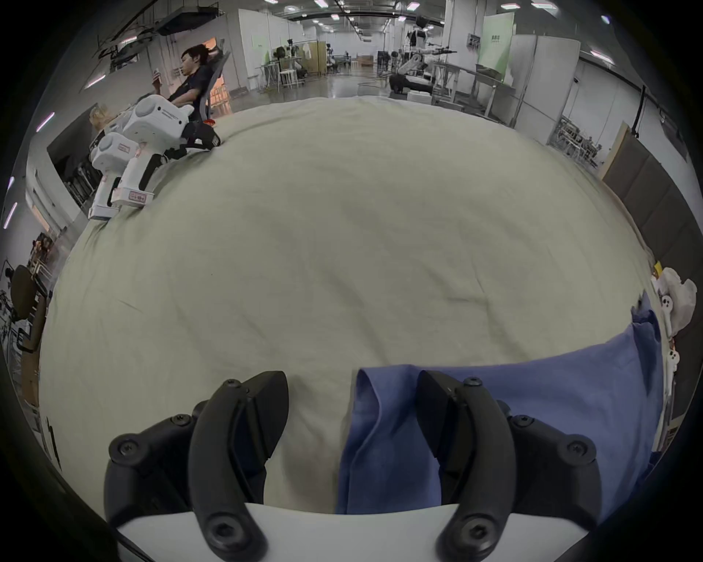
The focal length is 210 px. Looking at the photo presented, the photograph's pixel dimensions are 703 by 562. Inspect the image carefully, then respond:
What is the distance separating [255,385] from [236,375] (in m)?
0.026

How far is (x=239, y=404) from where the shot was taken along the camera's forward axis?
0.065 metres

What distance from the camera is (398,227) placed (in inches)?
5.99

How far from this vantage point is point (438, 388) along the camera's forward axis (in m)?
0.084

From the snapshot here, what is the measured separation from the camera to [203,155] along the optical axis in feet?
0.867

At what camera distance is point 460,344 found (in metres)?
0.106

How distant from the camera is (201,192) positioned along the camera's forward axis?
19.4 centimetres

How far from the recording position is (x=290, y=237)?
0.148 metres

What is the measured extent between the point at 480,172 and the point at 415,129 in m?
0.144

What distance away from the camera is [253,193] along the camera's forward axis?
18.1cm

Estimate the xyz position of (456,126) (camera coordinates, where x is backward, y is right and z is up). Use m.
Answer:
(-0.313, 0.216, 0.321)

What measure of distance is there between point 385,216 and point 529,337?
14.3 centimetres

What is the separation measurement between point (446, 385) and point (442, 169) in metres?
0.224

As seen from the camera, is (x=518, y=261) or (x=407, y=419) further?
(x=518, y=261)

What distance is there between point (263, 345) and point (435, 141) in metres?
0.334

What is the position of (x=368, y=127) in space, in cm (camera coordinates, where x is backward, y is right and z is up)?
(-27.1, 2.7, 24.7)

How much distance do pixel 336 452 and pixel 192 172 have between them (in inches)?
15.11

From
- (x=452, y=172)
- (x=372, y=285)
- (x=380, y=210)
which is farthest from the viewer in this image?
(x=452, y=172)

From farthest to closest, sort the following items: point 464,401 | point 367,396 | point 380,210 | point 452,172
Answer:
point 452,172
point 380,210
point 367,396
point 464,401

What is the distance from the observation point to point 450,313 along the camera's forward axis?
0.382ft

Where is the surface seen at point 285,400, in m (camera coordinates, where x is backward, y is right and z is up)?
(-0.090, -0.033, -0.060)

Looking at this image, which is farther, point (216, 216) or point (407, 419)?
point (216, 216)

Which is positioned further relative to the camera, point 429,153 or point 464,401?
point 429,153
